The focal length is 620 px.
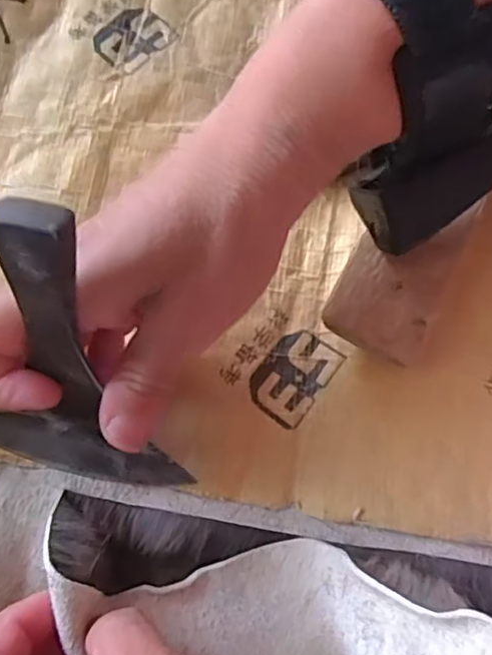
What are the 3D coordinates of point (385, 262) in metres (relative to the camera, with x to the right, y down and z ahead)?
(0.058, -0.027, 0.259)

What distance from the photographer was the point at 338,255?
288mm

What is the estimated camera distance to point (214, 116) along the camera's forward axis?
0.659 feet

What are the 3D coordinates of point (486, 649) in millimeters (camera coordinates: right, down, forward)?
(75, 100, 190)

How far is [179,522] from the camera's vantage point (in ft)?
0.812

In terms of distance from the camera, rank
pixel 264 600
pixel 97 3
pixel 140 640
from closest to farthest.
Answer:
pixel 140 640
pixel 264 600
pixel 97 3

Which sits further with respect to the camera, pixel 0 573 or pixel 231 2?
pixel 231 2

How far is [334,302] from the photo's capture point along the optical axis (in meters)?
0.254

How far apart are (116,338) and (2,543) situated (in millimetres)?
108

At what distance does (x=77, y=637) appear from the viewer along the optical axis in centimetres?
20.4

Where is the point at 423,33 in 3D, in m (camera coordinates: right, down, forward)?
(0.051, -0.085, 0.184)

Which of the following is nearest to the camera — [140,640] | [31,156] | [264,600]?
[140,640]

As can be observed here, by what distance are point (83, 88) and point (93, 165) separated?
1.64 inches

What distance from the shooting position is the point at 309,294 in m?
0.281

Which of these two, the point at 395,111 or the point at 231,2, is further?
the point at 231,2

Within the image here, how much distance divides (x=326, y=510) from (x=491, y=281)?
0.126 meters

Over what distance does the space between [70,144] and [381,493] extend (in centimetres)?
21.2

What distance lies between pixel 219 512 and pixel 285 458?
0.035 m

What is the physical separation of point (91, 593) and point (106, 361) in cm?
8.4

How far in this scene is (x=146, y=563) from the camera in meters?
0.242

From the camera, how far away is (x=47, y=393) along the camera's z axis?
0.204 metres

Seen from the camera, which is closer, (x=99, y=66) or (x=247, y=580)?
(x=247, y=580)

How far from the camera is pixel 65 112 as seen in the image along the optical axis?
29.9cm
